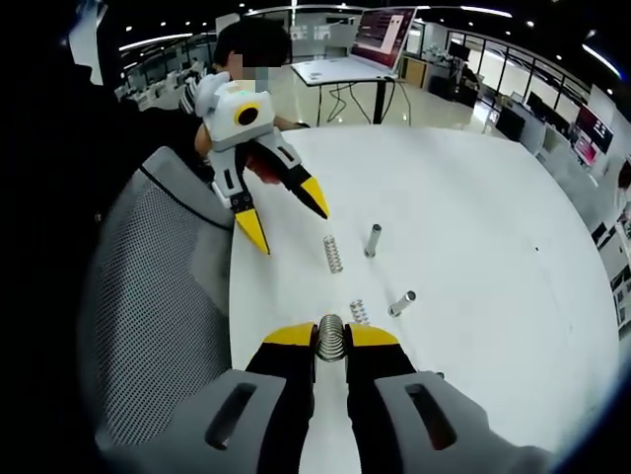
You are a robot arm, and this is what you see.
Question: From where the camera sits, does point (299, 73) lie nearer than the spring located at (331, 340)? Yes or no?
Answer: No.

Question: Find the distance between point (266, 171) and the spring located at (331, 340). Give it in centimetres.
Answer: Around 21.8 cm.

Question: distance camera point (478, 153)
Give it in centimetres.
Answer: Around 47.7 cm.

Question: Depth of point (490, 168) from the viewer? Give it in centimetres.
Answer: Around 43.4 cm.

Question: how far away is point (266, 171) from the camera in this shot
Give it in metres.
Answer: Around 0.254 m.

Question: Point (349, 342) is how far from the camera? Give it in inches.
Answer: Around 3.6 in.

